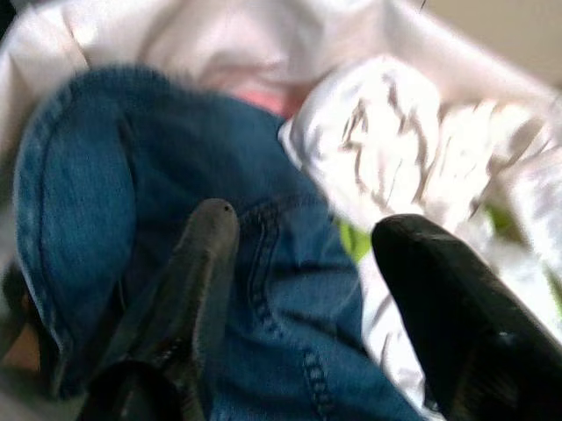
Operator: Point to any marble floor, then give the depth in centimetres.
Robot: This photo doesn't show any marble floor.
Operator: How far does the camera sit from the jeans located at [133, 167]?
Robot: Roughly 16.5 centimetres.
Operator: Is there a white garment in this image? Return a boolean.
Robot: True
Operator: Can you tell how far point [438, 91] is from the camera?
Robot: 24.4 centimetres, roughly.
